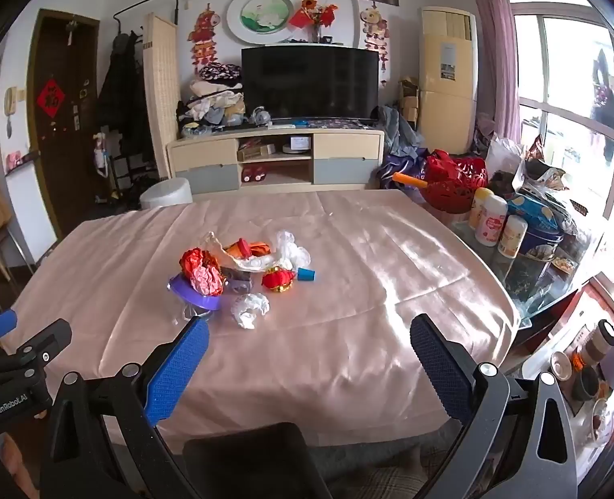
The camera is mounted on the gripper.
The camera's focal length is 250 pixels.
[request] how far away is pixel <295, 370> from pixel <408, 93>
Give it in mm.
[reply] Approximately 2067 mm.
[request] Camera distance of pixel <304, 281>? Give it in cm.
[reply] Approximately 36.0 cm.
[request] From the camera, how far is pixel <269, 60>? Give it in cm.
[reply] Approximately 145.7 cm.
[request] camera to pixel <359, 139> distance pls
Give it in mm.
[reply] Approximately 1505 mm.
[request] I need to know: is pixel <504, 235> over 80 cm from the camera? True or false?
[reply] False.
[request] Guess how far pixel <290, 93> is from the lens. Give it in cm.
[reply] Approximately 161.9 cm.
